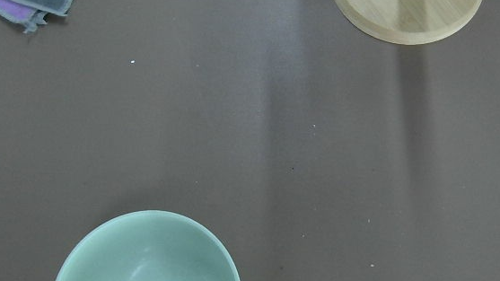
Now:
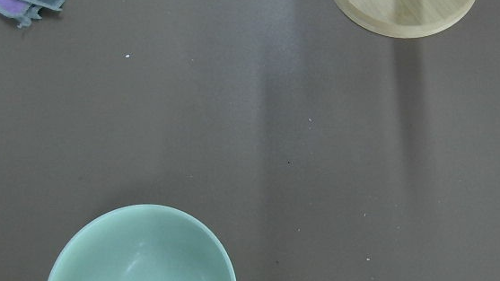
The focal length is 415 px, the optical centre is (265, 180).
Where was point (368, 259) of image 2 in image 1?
[372, 265]
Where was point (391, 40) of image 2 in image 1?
[395, 47]
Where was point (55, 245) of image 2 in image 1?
[60, 250]
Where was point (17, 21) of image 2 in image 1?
[23, 27]
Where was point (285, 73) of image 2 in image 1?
[290, 79]
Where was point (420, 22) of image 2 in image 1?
[424, 29]
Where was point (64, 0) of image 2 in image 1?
[69, 6]
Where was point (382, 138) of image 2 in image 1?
[386, 144]
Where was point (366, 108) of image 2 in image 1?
[370, 114]
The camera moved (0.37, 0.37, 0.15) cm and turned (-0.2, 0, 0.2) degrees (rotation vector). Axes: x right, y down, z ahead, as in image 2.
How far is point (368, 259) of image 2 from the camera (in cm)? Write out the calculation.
Same point in image 1: (372, 265)
Lens distortion: small
Without the rotation = (372, 265) rotated by (0.2, 0, -0.2) degrees = (372, 263)
Shift in x = 372 - 368 = 4 px, too small to triangulate
Depth by eye ≈ 34.4 cm
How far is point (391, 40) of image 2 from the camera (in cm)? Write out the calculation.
Same point in image 1: (395, 47)
Lens distortion: small
Without the rotation = (395, 47) rotated by (0.2, 0, -0.2) degrees = (395, 45)
Shift in y = 45 - 40 = 5 px, too small to triangulate
Depth by eye ≈ 38.9 cm
